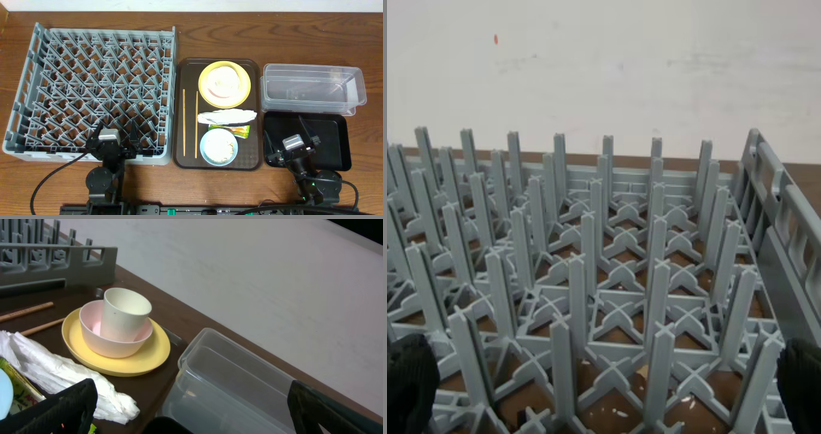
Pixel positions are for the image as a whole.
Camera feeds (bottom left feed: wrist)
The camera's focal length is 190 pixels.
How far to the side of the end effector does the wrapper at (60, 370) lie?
It's 16.5 centimeters to the left.
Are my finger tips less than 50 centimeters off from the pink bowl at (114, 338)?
Yes.
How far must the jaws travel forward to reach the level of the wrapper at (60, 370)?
About 12.5 centimeters.
